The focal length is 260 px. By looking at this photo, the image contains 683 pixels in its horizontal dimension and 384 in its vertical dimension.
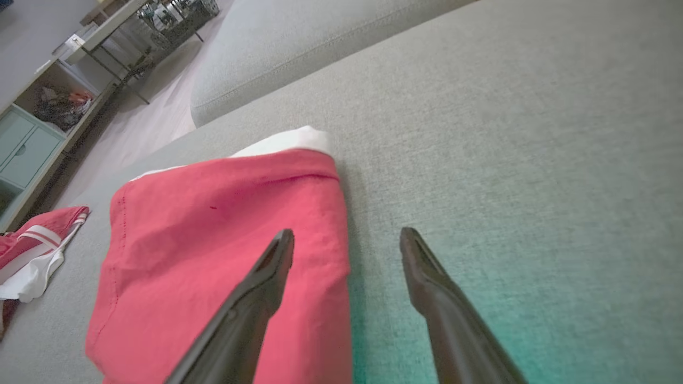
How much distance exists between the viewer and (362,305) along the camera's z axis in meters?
0.132

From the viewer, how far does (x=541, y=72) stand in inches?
6.27

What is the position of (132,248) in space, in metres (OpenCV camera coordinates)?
(-0.122, 0.020, 0.150)

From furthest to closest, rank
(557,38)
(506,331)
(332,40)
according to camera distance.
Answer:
1. (332,40)
2. (557,38)
3. (506,331)

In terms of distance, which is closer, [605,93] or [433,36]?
[605,93]

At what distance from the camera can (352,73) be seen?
247 mm

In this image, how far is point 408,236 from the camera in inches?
3.97

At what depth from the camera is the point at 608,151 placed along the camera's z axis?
12.1 cm

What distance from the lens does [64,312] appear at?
248mm

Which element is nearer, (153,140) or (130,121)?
(153,140)

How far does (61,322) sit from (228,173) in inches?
10.59

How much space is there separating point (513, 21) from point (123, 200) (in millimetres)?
309

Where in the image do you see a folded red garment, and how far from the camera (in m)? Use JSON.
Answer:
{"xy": [224, 250], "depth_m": 0.144}

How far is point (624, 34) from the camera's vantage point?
0.150 metres

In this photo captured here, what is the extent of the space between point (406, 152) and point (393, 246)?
6.4 cm

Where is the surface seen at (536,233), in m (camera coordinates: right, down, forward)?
(0.088, 0.009, 0.117)

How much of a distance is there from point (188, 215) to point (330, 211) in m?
0.078

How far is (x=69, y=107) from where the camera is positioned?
1.932m
